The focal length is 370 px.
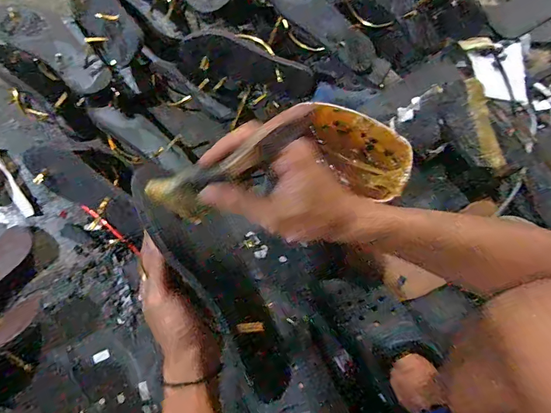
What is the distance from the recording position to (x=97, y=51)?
0.57 metres

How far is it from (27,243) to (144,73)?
1.130ft

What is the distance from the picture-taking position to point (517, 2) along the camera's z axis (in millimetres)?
715

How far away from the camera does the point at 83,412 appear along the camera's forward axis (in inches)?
20.81

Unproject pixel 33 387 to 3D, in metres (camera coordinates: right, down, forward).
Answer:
(-0.333, 0.243, 0.496)

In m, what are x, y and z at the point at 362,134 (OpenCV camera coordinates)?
(0.130, -0.115, 0.574)

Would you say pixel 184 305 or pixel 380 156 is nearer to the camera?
pixel 184 305

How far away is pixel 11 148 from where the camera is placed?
0.59m

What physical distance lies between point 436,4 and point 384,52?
0.12 m

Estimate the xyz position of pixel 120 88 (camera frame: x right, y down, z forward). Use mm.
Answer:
(-264, -202, 579)

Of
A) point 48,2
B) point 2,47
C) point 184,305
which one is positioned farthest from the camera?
point 48,2

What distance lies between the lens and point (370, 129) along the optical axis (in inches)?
22.19

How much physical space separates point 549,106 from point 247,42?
541mm

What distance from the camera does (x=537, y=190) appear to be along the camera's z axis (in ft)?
2.03

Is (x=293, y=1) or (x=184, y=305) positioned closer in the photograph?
(x=184, y=305)

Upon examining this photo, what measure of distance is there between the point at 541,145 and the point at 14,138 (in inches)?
35.46

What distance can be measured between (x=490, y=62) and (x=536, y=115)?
119 millimetres

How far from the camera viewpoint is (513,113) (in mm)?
669

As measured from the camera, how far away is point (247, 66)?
0.62 meters

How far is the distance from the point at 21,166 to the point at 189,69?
339mm

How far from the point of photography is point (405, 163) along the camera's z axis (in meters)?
0.53

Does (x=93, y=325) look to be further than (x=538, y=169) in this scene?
No

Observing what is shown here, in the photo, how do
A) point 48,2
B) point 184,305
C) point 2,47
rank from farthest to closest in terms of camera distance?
point 48,2
point 2,47
point 184,305
